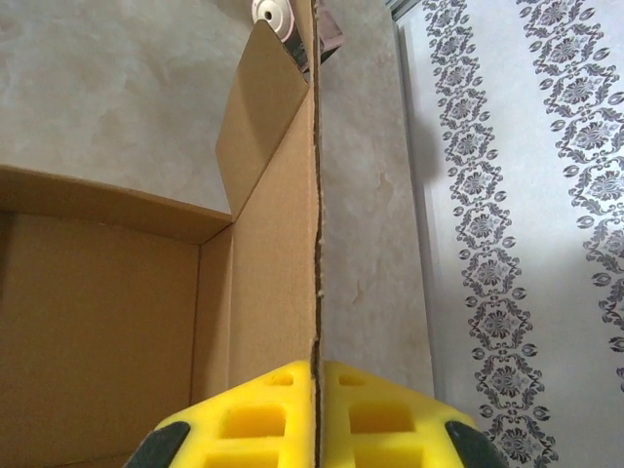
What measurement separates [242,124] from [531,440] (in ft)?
1.303

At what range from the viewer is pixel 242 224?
217 millimetres

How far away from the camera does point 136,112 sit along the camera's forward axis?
30.1cm

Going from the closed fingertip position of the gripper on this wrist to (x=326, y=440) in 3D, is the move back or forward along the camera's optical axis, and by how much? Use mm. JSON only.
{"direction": "back", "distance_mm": 34}

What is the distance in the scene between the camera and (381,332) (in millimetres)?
403

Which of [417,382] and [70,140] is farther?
[417,382]

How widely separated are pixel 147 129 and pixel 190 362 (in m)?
0.183

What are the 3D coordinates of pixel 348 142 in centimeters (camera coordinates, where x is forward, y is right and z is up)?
(46.4, 4.4, 11.5)

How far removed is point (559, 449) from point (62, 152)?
19.01 inches

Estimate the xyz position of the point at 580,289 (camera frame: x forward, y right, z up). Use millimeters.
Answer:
(372, 263, -50)

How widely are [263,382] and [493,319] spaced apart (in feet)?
1.361

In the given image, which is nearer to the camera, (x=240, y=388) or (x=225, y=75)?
(x=240, y=388)

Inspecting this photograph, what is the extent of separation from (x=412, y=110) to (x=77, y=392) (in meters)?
0.567

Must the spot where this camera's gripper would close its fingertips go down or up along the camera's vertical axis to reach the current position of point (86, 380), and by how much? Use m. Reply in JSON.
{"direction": "down", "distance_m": 0.049}

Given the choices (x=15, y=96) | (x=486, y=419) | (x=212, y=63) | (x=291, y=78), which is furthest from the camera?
(x=486, y=419)

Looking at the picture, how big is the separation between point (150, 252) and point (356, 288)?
21.2 centimetres

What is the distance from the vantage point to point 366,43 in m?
0.563

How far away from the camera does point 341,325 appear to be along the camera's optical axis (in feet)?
1.219

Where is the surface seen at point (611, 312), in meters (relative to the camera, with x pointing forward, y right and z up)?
(0.348, 0.275, -0.068)

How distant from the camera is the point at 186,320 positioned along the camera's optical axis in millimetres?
270

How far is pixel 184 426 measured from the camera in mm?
63

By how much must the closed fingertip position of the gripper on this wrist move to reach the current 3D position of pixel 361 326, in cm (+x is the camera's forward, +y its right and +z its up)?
(29.4, 4.9, -5.4)

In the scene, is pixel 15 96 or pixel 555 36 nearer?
pixel 15 96

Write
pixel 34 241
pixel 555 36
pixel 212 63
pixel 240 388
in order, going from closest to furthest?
1. pixel 240 388
2. pixel 34 241
3. pixel 212 63
4. pixel 555 36

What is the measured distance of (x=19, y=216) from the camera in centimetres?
22.3

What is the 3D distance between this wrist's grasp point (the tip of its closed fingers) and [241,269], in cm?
12.3

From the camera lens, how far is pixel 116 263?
24.8 cm
